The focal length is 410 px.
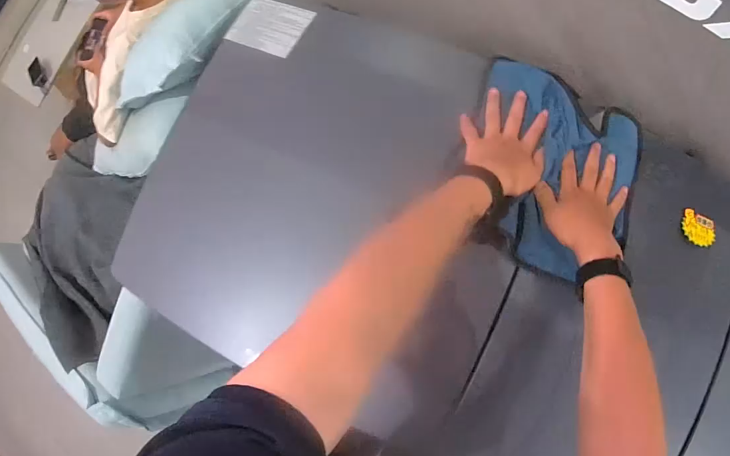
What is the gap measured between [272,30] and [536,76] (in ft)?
1.35

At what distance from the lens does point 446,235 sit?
13.35 inches

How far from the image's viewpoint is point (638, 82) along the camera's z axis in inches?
18.88

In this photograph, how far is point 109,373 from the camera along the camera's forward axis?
2.476ft

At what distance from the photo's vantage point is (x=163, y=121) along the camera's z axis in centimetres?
86.5

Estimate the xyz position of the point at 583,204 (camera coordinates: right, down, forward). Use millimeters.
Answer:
(273, -28, 459)

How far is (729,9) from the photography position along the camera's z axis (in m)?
0.27

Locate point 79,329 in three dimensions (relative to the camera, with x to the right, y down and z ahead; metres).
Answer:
(-0.829, 0.300, 0.942)

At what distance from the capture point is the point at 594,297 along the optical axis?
352 mm

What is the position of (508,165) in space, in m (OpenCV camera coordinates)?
(0.173, -0.075, 0.471)

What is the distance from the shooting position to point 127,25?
30.28 inches

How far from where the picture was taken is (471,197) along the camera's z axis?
1.238ft

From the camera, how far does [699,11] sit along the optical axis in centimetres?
29.9
